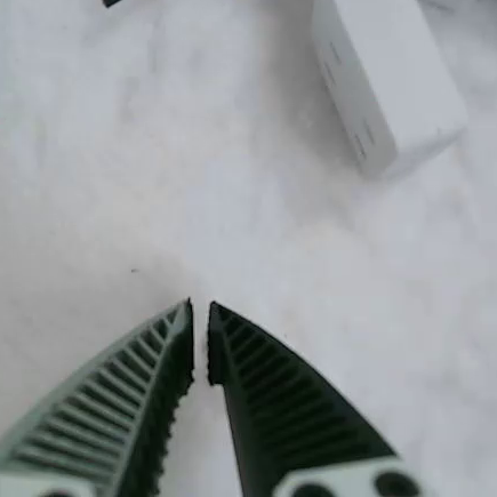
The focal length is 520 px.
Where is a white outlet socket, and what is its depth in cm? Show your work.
Pixel: (386, 62)
Edges: (325, 82), (431, 33)
Span in the image = √((431 − 325)² + (82 − 33)²) = 117 px
Physical span ≈ 3.1 cm
Distance from the camera = focal length × physical span / span in the image = 520 × 3.1 / 117 = 13.8 cm
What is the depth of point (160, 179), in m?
0.157
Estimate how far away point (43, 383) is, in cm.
15.3
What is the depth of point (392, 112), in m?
0.133
